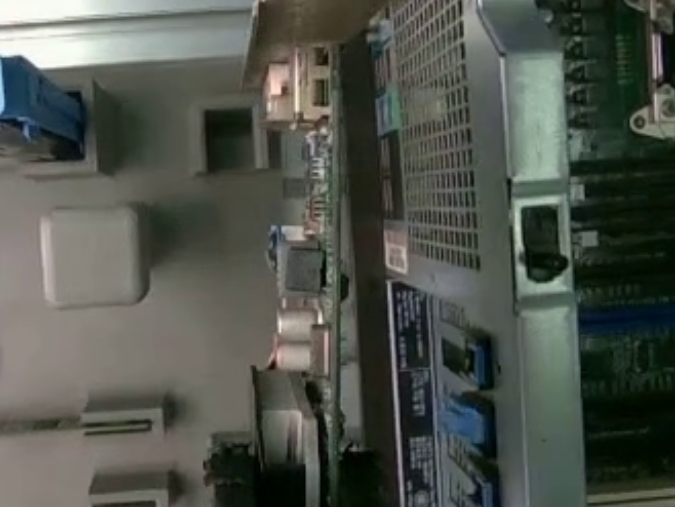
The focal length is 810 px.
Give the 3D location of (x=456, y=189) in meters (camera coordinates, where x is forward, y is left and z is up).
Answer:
(0.259, -0.037, 0.020)

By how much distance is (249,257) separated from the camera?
36.8cm

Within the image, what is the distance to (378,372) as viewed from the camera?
371mm

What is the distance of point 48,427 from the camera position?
34.7cm

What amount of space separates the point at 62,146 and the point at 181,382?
0.12 metres

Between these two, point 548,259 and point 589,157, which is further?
point 589,157

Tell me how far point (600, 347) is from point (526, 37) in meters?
0.20

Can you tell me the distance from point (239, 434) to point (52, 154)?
0.500 ft

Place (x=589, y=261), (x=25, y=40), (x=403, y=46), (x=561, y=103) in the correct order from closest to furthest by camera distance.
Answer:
(x=561, y=103)
(x=403, y=46)
(x=25, y=40)
(x=589, y=261)

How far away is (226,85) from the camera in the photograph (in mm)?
362

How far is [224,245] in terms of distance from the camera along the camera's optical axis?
0.37 meters

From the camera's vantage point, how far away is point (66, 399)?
1.171 feet

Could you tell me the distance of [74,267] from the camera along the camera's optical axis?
22.1 centimetres

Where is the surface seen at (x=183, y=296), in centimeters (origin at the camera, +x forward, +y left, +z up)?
(36.4, 7.0, -2.0)

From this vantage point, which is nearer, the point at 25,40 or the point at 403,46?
the point at 403,46

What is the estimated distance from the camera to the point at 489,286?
0.776 feet

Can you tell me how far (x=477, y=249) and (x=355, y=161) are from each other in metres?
0.13
